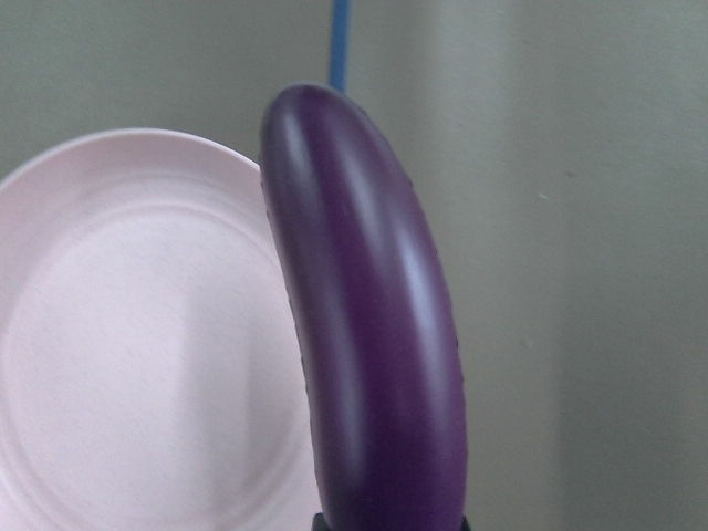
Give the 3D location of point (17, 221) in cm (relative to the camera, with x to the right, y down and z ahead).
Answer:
(-17.4, -2.4, 26.4)

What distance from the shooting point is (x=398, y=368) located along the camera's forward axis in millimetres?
107

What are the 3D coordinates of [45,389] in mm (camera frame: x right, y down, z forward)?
(-160, 63, 265)

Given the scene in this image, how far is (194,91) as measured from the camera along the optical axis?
0.943 ft

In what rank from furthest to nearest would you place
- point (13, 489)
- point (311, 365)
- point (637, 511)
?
point (13, 489)
point (637, 511)
point (311, 365)

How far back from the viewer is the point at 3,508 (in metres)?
0.25

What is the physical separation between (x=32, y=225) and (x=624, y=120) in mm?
308

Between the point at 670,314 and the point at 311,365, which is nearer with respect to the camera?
the point at 311,365

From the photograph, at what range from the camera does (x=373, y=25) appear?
0.28 meters

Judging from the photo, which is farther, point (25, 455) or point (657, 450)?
point (25, 455)

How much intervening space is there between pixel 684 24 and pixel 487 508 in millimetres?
260

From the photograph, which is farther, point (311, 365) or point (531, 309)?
point (531, 309)

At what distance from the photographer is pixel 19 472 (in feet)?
0.85

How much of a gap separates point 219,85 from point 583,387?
0.25 m

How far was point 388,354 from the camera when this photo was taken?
107 millimetres

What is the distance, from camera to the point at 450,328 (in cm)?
11.6

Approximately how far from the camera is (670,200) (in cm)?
25.0

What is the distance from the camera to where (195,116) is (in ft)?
0.93

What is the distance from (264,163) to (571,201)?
0.595ft

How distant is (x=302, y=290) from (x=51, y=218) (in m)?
0.21

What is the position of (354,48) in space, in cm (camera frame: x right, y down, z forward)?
(0.0, -12.0, 28.0)

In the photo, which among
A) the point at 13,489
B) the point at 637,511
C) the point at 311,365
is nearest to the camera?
the point at 311,365

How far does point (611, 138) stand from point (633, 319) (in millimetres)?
90
